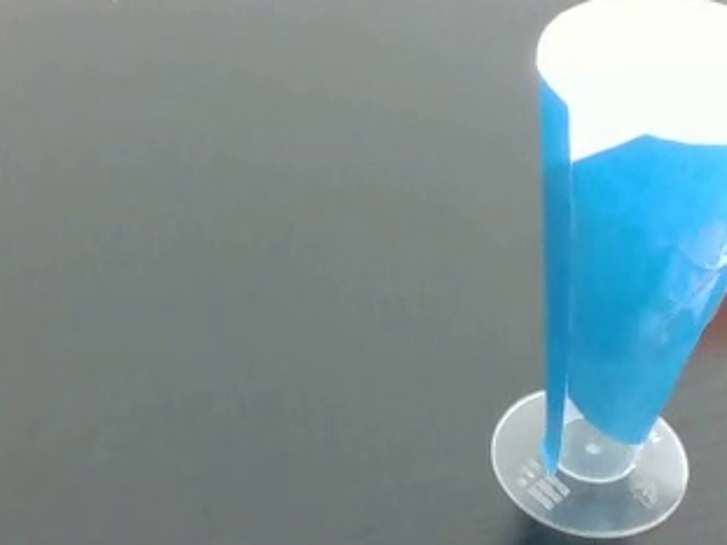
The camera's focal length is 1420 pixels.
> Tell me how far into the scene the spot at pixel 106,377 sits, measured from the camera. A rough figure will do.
40 cm
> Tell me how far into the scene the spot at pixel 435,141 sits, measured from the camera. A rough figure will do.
50 cm
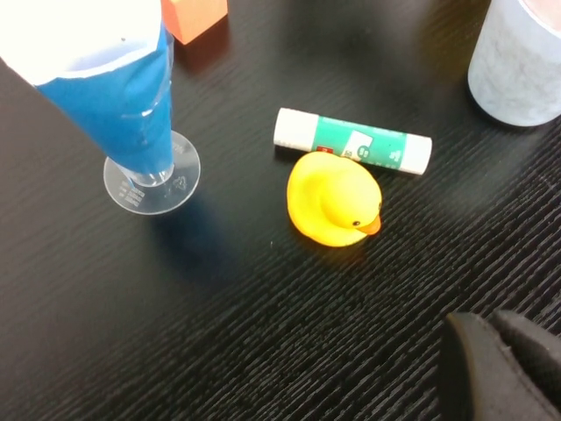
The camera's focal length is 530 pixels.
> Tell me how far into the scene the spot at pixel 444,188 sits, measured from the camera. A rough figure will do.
30 cm
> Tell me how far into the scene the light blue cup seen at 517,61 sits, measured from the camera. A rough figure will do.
26 cm
